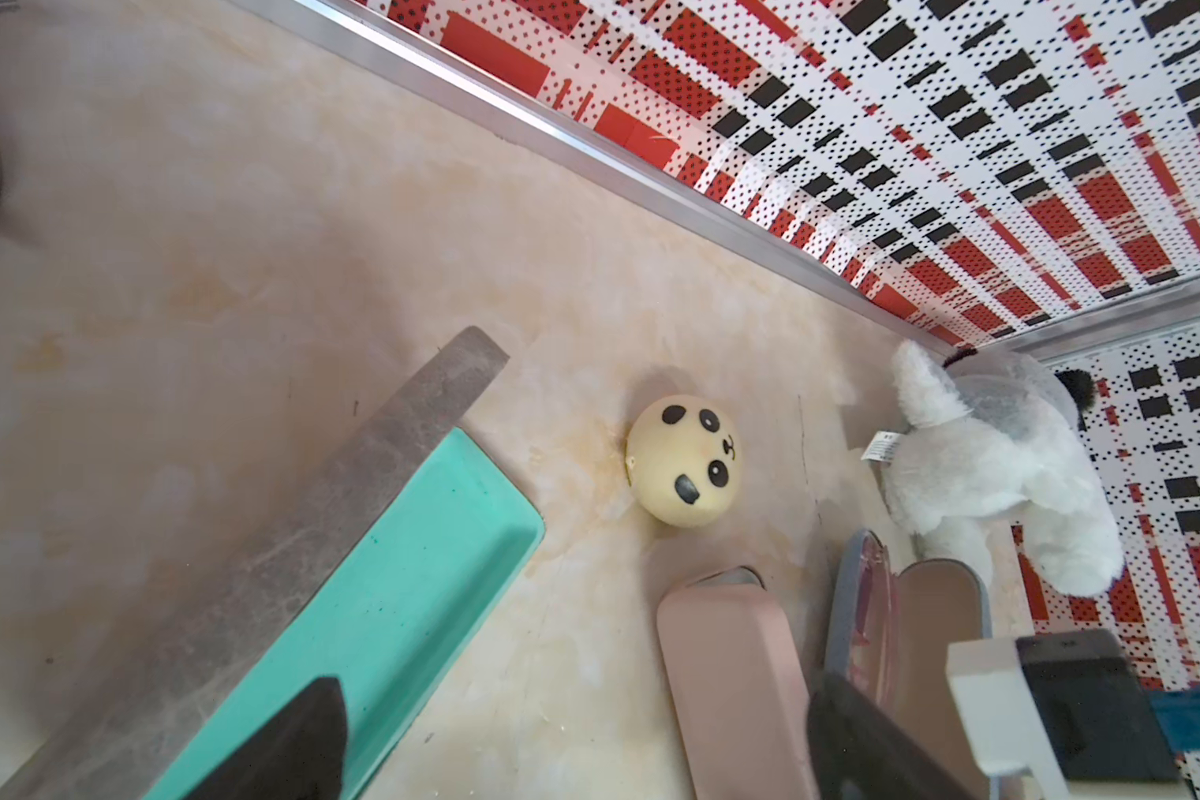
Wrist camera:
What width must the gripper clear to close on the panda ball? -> 61 millimetres.
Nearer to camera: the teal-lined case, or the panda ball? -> The teal-lined case.
